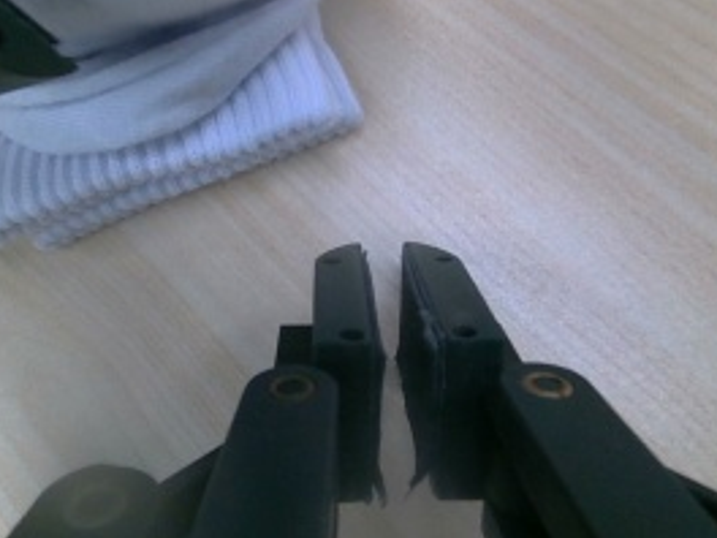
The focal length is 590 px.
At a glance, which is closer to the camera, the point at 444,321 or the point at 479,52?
the point at 444,321

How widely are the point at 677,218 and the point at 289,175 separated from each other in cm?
7.7

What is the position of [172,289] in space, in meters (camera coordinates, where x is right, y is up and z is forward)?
(-0.039, -0.004, 0.121)

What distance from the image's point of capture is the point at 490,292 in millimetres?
116

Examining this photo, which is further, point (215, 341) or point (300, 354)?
point (215, 341)

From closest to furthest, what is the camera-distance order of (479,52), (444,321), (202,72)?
1. (444,321)
2. (202,72)
3. (479,52)

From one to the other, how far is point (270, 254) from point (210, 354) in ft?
0.077

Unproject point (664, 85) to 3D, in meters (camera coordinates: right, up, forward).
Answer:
(0.062, 0.037, 0.121)

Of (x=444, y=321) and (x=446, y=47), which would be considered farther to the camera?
(x=446, y=47)

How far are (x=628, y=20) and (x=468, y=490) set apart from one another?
0.344 ft

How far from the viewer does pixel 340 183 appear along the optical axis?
0.401 feet

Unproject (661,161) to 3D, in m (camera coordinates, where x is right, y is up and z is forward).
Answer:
(0.059, 0.021, 0.118)

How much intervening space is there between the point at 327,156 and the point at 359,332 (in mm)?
65

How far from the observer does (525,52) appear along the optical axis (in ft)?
0.408

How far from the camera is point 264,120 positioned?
0.366 ft

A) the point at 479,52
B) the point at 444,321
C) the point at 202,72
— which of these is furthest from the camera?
the point at 479,52

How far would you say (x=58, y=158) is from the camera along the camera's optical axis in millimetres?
111

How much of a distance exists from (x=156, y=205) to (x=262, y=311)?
0.108 ft

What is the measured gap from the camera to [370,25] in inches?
5.04

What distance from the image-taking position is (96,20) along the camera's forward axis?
0.087 m

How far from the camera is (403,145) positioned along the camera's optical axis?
0.403ft

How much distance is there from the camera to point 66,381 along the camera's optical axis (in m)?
0.118

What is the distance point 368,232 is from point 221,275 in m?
0.031
